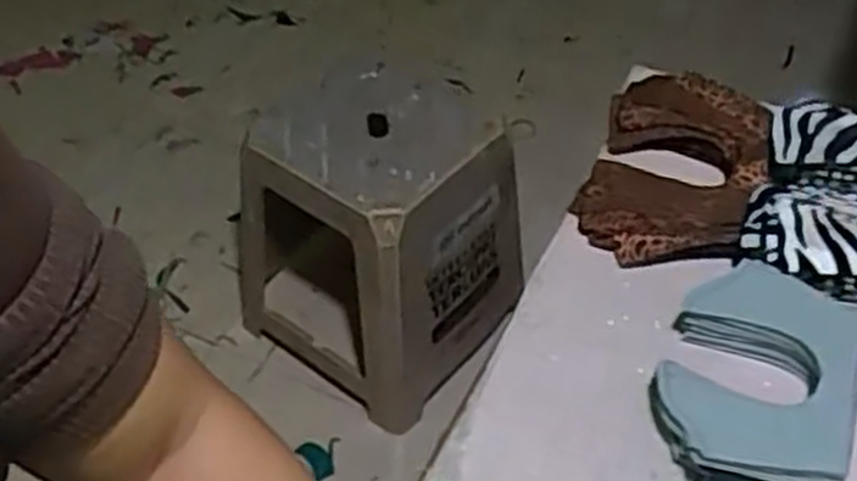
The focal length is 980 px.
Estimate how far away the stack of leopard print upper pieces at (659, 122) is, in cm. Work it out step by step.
Endpoints: (584, 183), (765, 182)
Real size ≈ 14.0 cm
Size in pixels = sqrt((765 - 584)^2 + (183 - 182)^2) = 181 px
Depth = focal length * real size / size in pixels = 980 * 14.0 / 181 = 75.8 cm
